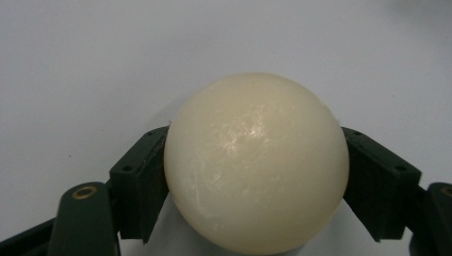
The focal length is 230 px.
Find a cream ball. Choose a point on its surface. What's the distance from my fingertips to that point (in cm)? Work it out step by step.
Where the fingertips would meet: at (245, 143), depth ~ 11.4 cm
Cream ball: at (256, 152), depth ~ 6.7 cm
Ahead = object depth - fingertip depth = 6.7 - 11.4 = -4.7 cm
Right of the fingertips ~ -0.1 cm
Down from the fingertips ~ -0.1 cm
Total distance = sqrt(ahead**2 + right**2 + down**2) = sqrt((-4.7)**2 + (-0.1)**2 + (-0.1)**2) = 4.7 cm
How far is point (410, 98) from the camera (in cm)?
12.7
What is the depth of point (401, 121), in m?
0.121
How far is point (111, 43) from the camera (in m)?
0.136
